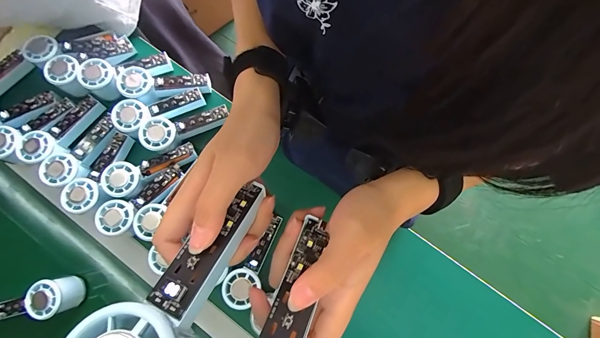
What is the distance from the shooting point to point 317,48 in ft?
0.788

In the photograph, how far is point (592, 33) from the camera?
12.6 cm

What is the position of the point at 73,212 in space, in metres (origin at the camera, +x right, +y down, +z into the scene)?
(-0.356, 0.068, 0.499)

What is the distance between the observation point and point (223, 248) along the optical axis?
20.0 cm

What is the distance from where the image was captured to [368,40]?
0.672ft

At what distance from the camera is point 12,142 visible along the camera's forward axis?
523 mm

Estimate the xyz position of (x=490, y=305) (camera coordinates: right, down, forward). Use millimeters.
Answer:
(353, 253, 589)

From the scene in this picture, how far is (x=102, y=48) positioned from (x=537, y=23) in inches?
25.76

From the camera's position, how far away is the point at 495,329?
56.8 centimetres

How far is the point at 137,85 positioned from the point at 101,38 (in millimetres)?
137

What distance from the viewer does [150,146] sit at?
20.52 inches

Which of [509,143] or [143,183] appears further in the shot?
[143,183]

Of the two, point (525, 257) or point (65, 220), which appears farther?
point (525, 257)

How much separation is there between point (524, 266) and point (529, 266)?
0.017 meters

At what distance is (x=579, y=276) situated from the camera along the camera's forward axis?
114.8 centimetres

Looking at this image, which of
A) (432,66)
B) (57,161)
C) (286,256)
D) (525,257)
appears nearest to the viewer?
(432,66)

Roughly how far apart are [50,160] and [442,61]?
0.595m

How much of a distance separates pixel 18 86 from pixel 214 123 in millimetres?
387

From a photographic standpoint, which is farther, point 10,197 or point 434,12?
point 10,197

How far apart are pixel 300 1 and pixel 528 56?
0.134 meters

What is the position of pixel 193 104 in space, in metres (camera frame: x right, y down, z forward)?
(-0.190, -0.114, 0.567)

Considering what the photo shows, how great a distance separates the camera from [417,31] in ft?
0.585

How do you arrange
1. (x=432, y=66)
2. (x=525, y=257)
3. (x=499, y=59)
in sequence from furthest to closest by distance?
1. (x=525, y=257)
2. (x=432, y=66)
3. (x=499, y=59)
